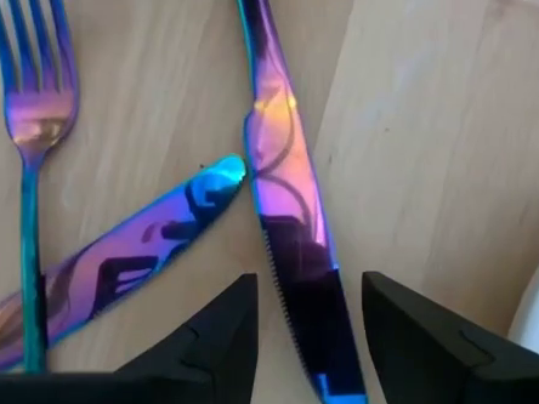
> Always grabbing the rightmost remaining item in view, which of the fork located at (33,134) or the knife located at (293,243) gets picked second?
The fork.
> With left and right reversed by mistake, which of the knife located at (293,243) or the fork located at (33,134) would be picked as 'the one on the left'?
The knife.
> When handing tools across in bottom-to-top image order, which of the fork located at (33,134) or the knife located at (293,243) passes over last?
The fork.
